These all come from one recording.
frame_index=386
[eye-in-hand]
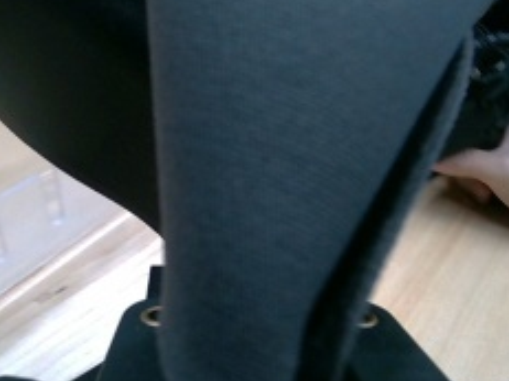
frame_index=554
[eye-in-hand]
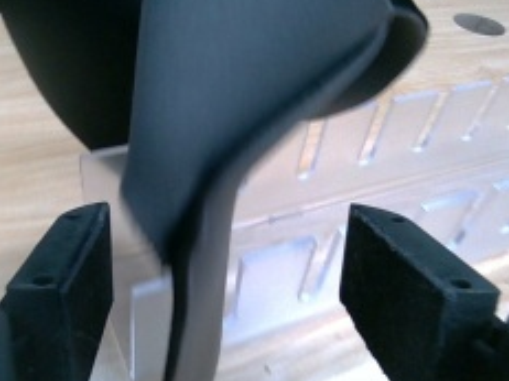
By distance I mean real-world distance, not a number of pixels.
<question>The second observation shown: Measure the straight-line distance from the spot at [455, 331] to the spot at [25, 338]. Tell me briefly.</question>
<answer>Around 69 mm.</answer>
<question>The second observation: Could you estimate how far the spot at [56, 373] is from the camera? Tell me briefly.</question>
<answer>That's 74 mm.</answer>
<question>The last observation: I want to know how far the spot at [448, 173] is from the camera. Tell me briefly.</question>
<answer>The camera is 410 mm from the spot at [448, 173].</answer>
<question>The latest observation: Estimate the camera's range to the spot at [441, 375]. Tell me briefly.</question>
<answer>That's 82 mm.</answer>
